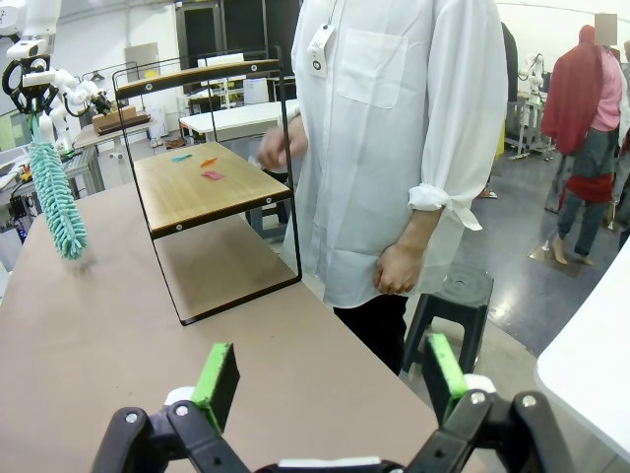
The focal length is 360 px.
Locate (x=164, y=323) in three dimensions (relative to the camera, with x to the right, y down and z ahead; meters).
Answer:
(-0.230, 0.120, 0.503)

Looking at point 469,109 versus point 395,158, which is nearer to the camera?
point 469,109

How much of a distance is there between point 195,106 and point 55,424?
5.047m

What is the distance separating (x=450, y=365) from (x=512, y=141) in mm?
4667

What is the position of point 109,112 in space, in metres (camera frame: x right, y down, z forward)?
(-1.473, -0.956, 2.131)

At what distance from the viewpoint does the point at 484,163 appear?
1.876 ft

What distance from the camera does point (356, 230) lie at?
0.693m

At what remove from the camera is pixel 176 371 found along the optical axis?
16.64 inches

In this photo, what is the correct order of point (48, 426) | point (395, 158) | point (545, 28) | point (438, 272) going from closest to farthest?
point (48, 426), point (395, 158), point (438, 272), point (545, 28)

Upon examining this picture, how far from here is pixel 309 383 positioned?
0.404 m

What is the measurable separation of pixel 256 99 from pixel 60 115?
3514 mm

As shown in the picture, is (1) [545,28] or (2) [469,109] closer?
(2) [469,109]

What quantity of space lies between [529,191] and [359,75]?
2936mm

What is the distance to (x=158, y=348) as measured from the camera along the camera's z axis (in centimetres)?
45.8

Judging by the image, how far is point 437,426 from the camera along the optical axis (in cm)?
33.7

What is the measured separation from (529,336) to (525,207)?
154.0 centimetres

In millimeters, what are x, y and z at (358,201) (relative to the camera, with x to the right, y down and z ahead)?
(85, -84, 668)

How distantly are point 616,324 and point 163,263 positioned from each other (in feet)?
2.722

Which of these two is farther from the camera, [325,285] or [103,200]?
[103,200]

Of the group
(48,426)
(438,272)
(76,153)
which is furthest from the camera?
(76,153)

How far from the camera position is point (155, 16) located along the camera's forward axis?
4764mm

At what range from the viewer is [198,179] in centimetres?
56.4

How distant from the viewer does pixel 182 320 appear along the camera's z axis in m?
0.507
